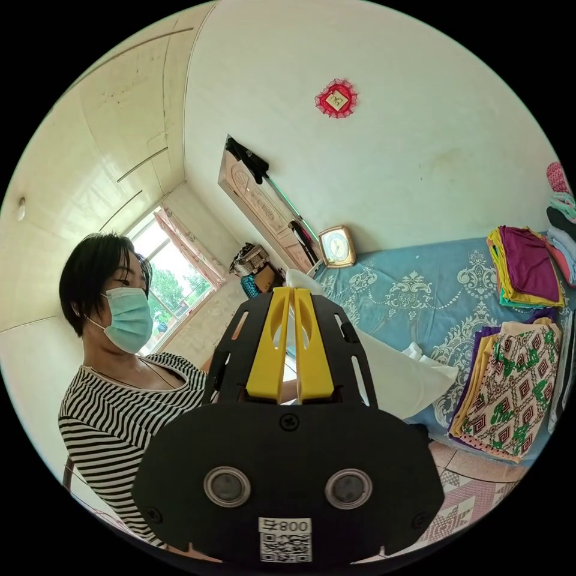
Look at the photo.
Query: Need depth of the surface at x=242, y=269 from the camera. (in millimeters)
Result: roughly 2730 millimeters
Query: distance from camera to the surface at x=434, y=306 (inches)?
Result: roughly 23.1 inches
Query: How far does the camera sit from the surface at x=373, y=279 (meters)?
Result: roughly 1.042 meters
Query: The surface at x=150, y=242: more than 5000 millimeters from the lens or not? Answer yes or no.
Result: no
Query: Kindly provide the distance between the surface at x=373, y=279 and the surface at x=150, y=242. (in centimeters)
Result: roughly 410.8 centimeters
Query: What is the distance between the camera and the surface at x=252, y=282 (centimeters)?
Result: roughly 287.7 centimeters
